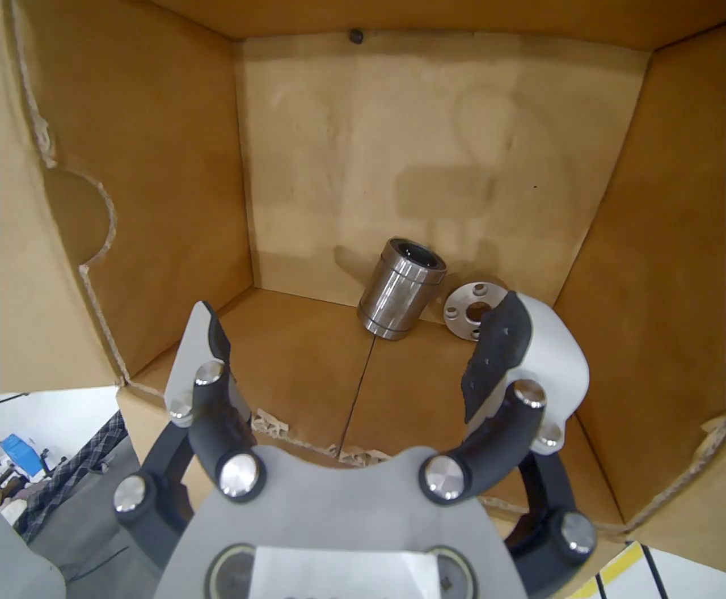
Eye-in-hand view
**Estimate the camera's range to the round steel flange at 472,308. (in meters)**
Maybe 0.23 m.

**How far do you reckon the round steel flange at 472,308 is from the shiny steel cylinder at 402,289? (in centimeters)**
roughly 7 cm

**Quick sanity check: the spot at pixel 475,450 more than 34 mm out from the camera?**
yes

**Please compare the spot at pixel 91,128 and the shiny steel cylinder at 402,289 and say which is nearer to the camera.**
Should be the spot at pixel 91,128.

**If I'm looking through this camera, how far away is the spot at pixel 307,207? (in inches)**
10 in from the camera.

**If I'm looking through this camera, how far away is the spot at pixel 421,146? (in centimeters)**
It's 20 cm away.

